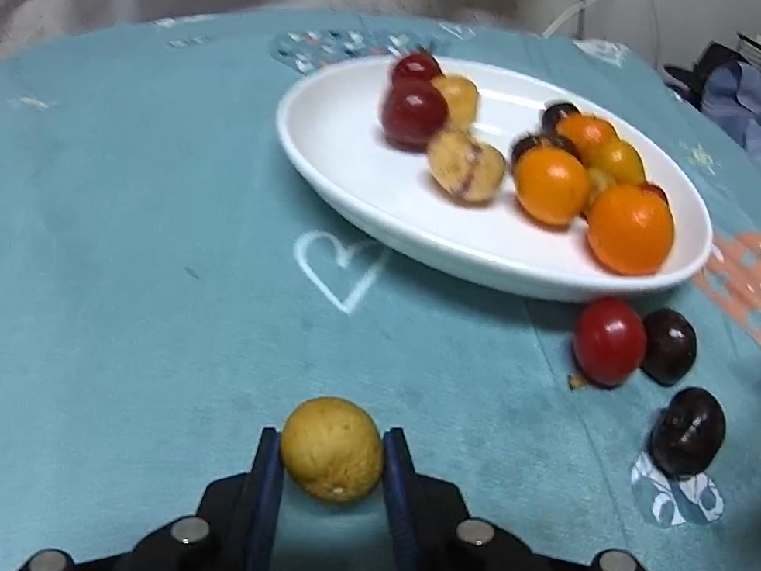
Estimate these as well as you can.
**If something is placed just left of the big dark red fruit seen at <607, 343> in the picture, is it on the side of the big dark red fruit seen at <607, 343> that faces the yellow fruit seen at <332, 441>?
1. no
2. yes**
2. yes

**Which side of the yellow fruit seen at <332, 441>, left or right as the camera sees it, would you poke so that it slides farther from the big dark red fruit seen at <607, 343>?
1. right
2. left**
1. right

